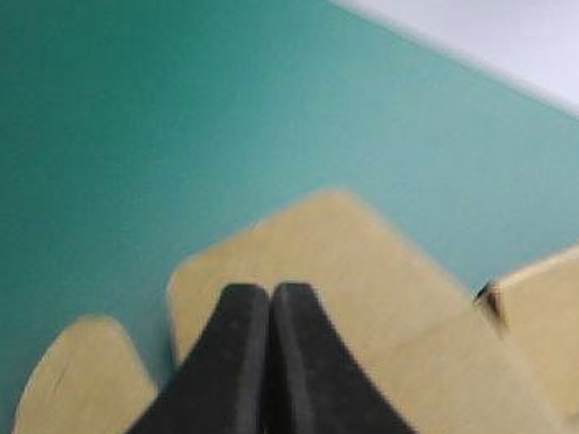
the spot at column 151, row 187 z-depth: 57.4 cm
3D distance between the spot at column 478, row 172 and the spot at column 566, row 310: 16.1 cm
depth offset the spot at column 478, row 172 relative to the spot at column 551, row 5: -132.8 cm
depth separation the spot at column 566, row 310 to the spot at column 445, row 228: 10.3 cm
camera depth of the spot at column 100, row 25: 63.8 cm
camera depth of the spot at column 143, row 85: 61.7 cm
